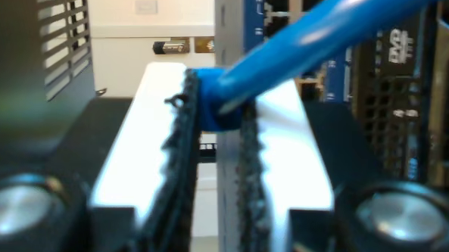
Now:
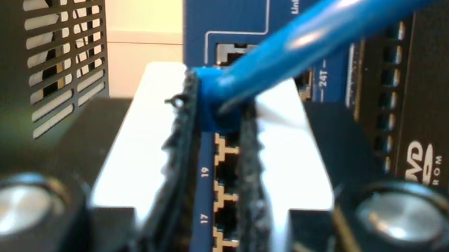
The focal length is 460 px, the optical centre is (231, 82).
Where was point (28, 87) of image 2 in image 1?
[41, 54]
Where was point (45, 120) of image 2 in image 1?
[53, 86]
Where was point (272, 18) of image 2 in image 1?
out of view
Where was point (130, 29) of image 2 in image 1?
hidden
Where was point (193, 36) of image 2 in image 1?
out of view
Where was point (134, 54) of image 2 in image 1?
hidden
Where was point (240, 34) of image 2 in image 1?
out of view
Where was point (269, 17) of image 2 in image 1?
out of view
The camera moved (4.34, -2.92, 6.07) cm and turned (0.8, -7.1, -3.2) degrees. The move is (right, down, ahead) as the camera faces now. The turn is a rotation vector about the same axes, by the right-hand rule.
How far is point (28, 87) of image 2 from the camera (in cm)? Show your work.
In image 1: (41, 54)
Lens distortion: small
Corrected for the turn = (41, 54) rotated by (-0.8, 7.1, 3.2) degrees = (106, 53)
Parallax in x = 106 - 28 = 78 px
Pixels from centre = 106 - 231 = -125 px
Depth = (focal length * move right - pixels from centre * move ahead) / parallax = (460 * 4.34 - (-125) * 6.07) / 78 = (1996.4 - (-758.75)) / 78 = 2755.15 / 78 = 35.3 cm
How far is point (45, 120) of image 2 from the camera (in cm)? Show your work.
In image 1: (53, 86)
Lens distortion: small
Corrected for the turn = (53, 86) rotated by (-0.8, 7.1, 3.2) degrees = (116, 84)
Parallax in x = 116 - 45 = 71 px
Pixels from centre = 116 - 231 = -115 px
Depth = (focal length * move right - pixels from centre * move ahead) / parallax = (460 * 4.34 - (-115) * 6.07) / 71 = (1996.4 - (-698.05)) / 71 = 2694.45 / 71 = 37.9 cm
